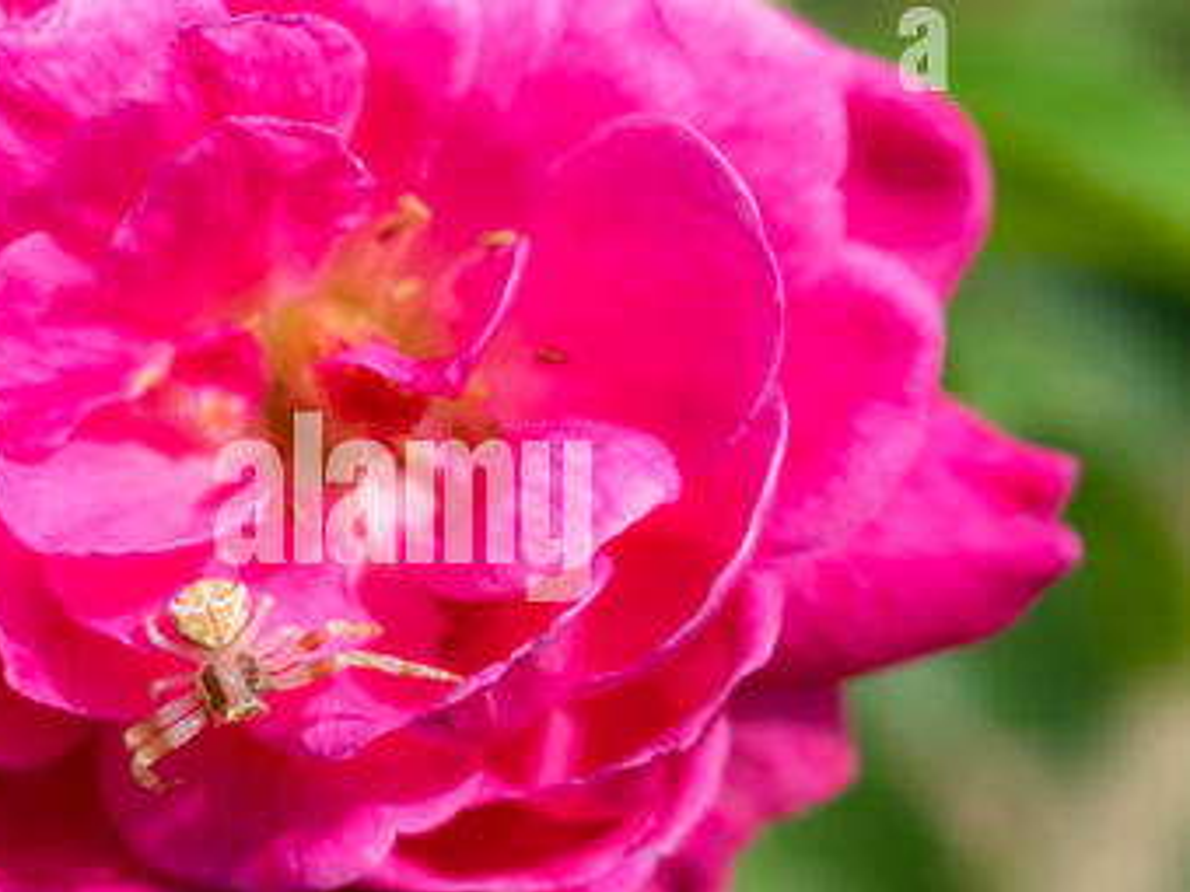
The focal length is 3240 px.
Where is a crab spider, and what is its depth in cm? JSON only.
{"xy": [239, 669], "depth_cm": 13.5}
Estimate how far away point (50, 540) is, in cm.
13.7
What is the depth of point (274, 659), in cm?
13.8
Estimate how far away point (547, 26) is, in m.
0.139
